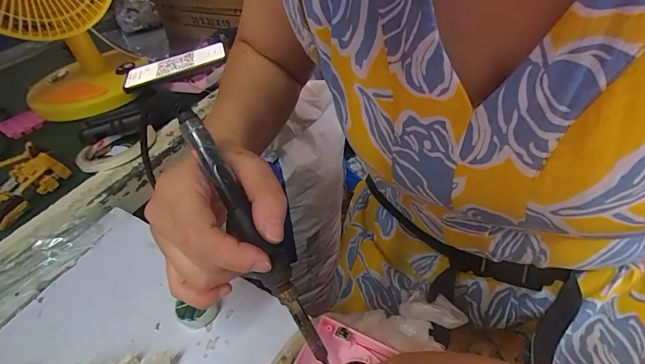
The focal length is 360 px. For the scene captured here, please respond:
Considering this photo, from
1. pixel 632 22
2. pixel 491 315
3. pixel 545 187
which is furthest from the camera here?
pixel 491 315

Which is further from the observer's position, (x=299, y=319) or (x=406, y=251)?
(x=406, y=251)

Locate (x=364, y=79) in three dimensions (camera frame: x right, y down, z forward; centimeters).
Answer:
(2.7, -6.7, 23.6)

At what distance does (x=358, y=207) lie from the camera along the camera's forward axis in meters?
0.454

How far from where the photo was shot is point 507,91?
189mm

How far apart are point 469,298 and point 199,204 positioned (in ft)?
0.897

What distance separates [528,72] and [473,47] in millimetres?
40

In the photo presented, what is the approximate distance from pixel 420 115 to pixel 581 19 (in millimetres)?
88

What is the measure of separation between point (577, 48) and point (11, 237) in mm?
503

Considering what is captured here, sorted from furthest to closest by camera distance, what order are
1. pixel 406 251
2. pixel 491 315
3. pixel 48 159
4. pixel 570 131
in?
pixel 48 159 → pixel 406 251 → pixel 491 315 → pixel 570 131

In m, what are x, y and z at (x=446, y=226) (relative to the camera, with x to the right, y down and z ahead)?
(0.110, 0.039, 0.319)

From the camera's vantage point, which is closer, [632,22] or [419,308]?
[632,22]

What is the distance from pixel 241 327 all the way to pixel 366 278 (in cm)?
15.6

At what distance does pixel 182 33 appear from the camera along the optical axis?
71.8cm

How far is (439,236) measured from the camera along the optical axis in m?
0.332

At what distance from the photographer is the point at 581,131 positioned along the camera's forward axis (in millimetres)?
179

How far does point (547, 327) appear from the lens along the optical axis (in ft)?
1.005

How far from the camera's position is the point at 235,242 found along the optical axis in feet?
0.648

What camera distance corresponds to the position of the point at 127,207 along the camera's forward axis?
1.432 feet

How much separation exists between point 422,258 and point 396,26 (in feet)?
0.803

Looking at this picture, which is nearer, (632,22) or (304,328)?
(632,22)

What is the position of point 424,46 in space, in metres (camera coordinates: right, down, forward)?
(0.055, -0.073, 0.193)

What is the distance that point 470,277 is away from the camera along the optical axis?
1.137 feet
